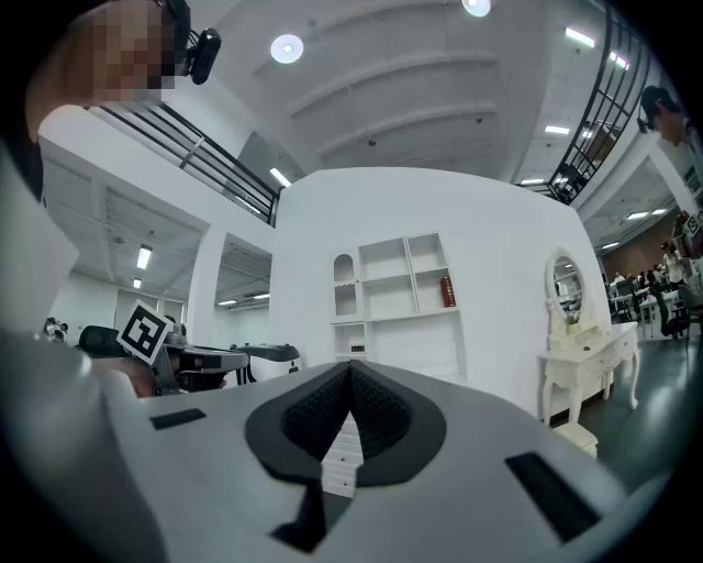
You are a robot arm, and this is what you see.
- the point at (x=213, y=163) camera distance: 168 centimeters
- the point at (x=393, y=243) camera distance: 143 centimeters
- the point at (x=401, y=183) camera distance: 182 centimeters
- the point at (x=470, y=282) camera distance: 126 centimeters
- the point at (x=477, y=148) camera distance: 295 centimeters
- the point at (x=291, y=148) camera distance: 334 centimeters
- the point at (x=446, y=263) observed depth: 118 centimeters
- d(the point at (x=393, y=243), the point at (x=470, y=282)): 76 centimeters
